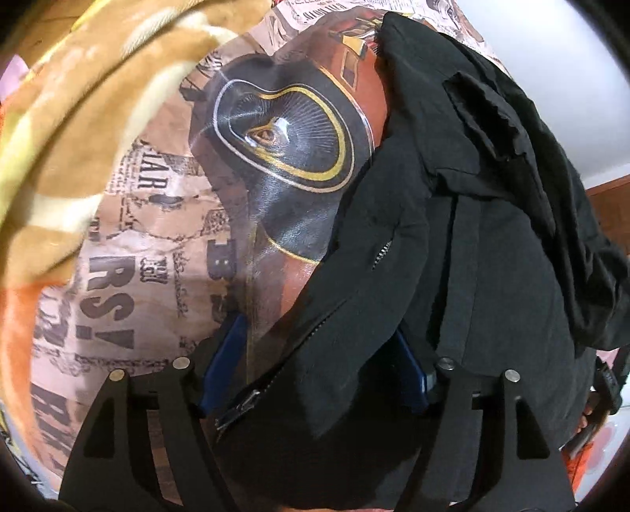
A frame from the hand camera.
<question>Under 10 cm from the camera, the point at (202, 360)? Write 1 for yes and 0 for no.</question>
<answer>1</answer>
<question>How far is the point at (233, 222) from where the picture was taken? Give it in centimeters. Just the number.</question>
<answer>11.5</answer>
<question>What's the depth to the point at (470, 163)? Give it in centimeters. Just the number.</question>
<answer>13.4</answer>
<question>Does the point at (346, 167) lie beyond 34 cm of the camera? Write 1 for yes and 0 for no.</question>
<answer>0</answer>
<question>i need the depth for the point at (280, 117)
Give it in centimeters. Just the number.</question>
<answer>12.4</answer>
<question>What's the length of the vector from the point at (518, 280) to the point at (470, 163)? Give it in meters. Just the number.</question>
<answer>0.084</answer>
